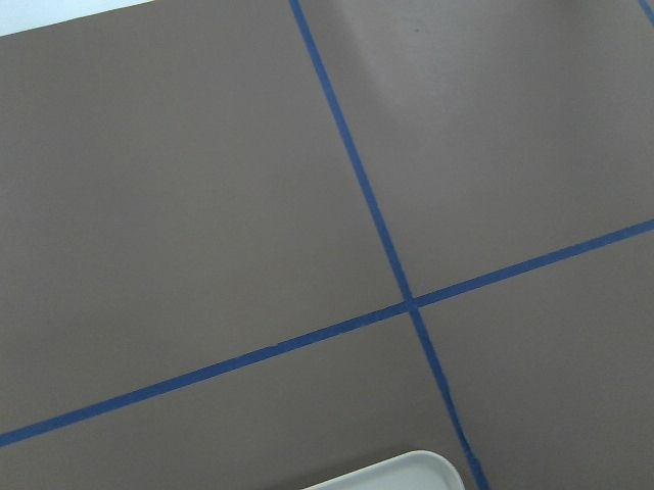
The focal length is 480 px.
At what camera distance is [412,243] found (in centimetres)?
46.2

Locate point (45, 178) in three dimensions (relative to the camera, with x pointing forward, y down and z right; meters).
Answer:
(0.461, -0.068, -0.274)

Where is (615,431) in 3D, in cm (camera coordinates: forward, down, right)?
(42.5, 16.5, 25.9)

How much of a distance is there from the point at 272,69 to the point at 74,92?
0.671ft

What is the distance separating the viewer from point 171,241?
451mm

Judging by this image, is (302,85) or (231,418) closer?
(231,418)

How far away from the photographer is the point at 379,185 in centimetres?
47.6

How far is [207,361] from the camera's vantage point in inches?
16.68

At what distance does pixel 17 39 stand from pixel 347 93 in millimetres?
354

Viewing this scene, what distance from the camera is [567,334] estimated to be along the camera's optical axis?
44.6 cm

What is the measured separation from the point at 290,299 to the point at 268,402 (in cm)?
9.3

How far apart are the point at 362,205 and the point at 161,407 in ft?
0.85

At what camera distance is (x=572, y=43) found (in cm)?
53.2

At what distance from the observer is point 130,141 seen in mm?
475

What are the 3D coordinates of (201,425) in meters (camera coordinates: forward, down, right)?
(0.410, 0.153, -0.108)

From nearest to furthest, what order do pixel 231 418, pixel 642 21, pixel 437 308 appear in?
pixel 231 418 < pixel 437 308 < pixel 642 21

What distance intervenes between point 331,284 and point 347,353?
0.215 feet

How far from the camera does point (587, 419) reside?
0.43 metres

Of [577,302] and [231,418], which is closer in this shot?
[231,418]

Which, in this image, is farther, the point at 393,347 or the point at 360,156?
the point at 360,156

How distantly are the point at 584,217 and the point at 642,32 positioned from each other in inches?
9.82

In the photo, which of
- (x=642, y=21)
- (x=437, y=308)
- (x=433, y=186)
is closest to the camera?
(x=437, y=308)

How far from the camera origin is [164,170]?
0.47m
